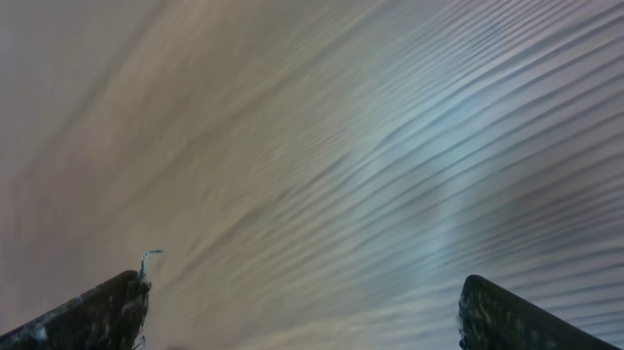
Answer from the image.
Q1. Estimate the distance that separates the spot at (494, 19) and the spot at (228, 282). Measure in millimetres.
A1. 321

Q2. Judging by depth only, is the spot at (612, 135) nearer to the viewer than the spot at (208, 66)? Yes or no?
A2. yes

Q3. From this vantage point, how far off is the spot at (494, 19) (millimetres)?
A3. 205

Q4. Given the spot at (164, 241) and the spot at (217, 86), return the one farther from the camera.
A4. spot at (164, 241)

Q5. If I'm looking through this camera, how far away is the spot at (294, 19) (millimetres)?
A5. 273

Q6. Is the camera more than 700 millimetres away from the spot at (228, 282)? Yes or no?
A6. no

Q7. Based on this photo, what's the distance between the spot at (612, 135) and the spot at (294, 19) (millimetres)?
A7. 237

Q8. How long would a straight line from the spot at (208, 66) to the spot at (217, 86) be (millimetres)?
A8. 24

